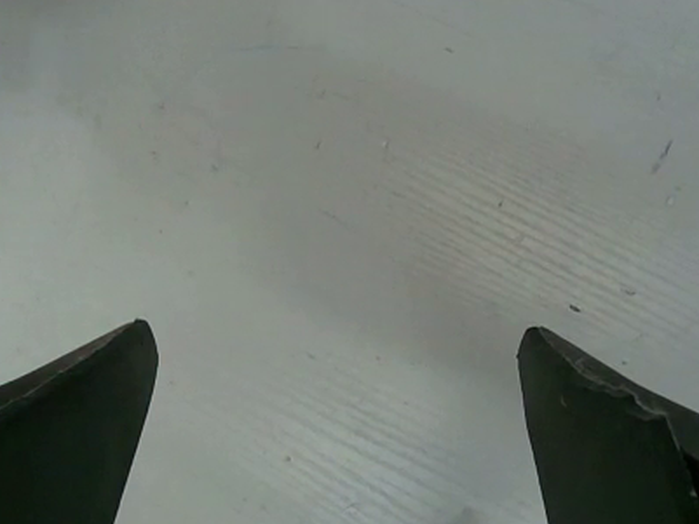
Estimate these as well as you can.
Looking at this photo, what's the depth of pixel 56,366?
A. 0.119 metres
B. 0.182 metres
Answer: A
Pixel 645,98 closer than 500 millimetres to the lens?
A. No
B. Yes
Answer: B
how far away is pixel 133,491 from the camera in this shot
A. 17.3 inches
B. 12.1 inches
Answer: B
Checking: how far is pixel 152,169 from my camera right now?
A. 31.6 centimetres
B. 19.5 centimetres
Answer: A
